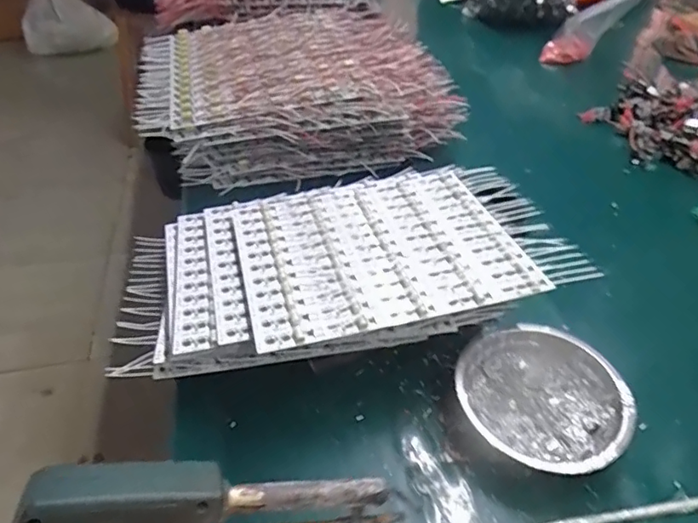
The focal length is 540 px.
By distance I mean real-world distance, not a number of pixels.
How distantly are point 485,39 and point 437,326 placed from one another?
870 mm

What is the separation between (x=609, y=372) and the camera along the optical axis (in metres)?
0.432

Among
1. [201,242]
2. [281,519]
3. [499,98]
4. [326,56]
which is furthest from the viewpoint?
[499,98]

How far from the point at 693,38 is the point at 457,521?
3.263 feet

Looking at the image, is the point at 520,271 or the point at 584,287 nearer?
the point at 520,271

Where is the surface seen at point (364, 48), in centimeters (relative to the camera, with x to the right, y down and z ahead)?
(2.0, -27.8, 70.4)

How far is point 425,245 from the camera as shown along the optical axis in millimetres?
472

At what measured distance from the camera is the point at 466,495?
1.294ft

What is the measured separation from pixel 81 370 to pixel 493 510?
126.1 cm

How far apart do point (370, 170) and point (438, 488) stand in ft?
1.389

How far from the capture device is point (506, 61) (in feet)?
3.707

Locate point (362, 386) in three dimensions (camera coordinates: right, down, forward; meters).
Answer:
(0.011, 0.105, 0.459)

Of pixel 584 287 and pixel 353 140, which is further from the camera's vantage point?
pixel 353 140

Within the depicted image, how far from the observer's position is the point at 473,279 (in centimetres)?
43.2

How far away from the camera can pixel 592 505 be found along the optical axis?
387 millimetres

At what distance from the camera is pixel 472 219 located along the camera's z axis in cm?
49.6

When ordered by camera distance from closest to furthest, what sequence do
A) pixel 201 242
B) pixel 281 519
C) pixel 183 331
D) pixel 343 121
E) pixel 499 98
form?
pixel 281 519, pixel 183 331, pixel 201 242, pixel 343 121, pixel 499 98

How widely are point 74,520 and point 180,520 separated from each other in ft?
0.136

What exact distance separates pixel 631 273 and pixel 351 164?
0.344 meters

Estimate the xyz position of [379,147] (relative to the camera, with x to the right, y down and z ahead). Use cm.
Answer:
(3.8, -14.4, 68.4)

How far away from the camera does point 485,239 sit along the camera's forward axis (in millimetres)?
470

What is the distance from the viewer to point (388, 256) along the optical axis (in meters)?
0.458
